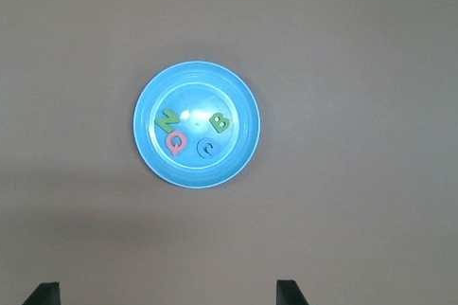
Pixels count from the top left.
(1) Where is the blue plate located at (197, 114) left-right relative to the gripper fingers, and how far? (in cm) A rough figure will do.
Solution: 2 centimetres to the right
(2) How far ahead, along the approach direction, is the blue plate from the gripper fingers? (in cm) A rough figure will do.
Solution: 43 centimetres
